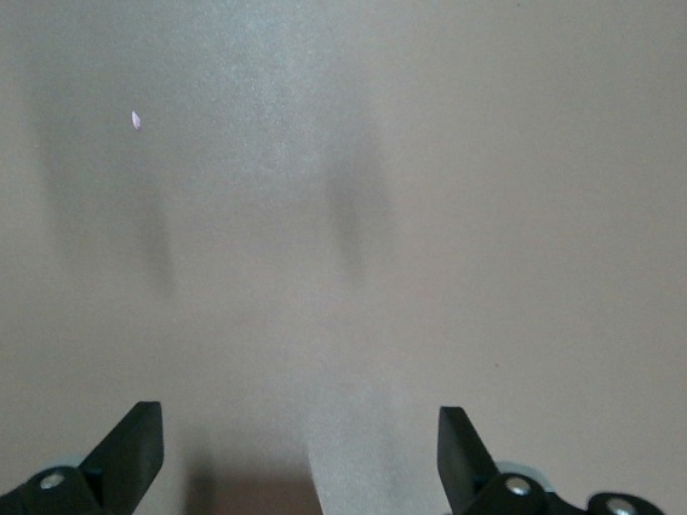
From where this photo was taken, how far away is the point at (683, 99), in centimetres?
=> about 26.3 centimetres
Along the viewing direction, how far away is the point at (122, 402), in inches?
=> about 8.9 inches
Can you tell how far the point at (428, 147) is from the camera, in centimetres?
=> about 24.3 centimetres
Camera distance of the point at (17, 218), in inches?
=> about 8.4 inches
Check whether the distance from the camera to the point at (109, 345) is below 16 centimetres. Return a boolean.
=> false
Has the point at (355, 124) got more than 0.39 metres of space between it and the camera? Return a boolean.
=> false
